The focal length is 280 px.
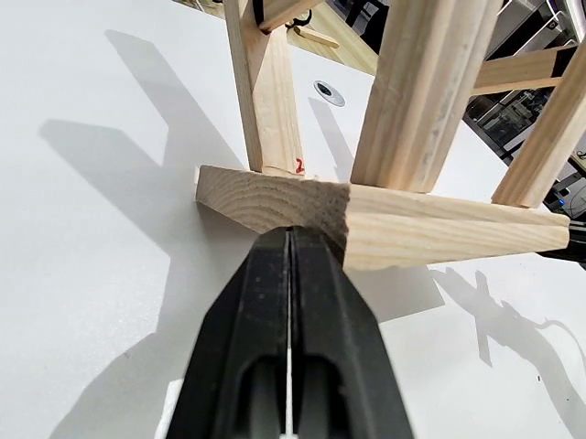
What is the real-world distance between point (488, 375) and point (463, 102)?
25.2 centimetres

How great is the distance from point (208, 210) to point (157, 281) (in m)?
0.061

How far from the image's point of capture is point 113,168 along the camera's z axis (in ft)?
0.582

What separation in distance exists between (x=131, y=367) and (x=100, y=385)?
0.041 ft

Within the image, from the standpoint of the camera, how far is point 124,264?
148mm

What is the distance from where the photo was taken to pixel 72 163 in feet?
0.546

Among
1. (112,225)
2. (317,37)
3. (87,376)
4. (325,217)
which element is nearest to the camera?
(325,217)

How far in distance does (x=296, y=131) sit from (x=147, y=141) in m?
0.111

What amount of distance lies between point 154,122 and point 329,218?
0.196 metres

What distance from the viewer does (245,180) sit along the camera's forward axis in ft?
0.451

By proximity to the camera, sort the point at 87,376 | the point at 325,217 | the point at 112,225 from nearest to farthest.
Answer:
the point at 325,217, the point at 87,376, the point at 112,225

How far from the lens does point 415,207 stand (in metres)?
0.094

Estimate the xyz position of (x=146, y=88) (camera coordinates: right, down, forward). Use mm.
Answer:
(-125, -118, 239)

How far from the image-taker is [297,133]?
18.3cm

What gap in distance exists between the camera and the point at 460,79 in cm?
9.8

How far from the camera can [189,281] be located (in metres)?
0.159

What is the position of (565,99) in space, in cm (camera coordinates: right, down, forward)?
(16.2, -7.5, 16.2)

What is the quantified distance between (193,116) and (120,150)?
0.264 ft

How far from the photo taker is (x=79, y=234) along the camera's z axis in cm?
14.5

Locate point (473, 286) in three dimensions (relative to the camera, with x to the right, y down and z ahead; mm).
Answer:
(207, 69, 316)

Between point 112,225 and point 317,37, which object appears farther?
point 317,37

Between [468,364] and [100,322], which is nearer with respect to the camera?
[100,322]

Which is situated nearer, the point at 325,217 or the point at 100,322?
the point at 325,217
